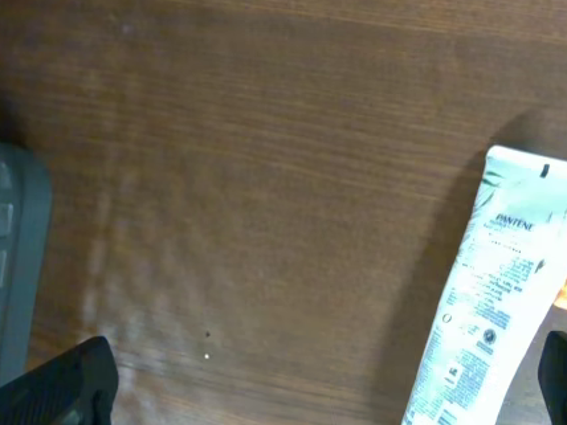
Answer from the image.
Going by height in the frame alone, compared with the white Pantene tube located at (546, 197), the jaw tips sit lower.
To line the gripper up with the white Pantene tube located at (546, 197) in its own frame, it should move 116mm to the right and 25mm down.
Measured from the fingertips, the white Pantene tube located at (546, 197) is 182mm away.
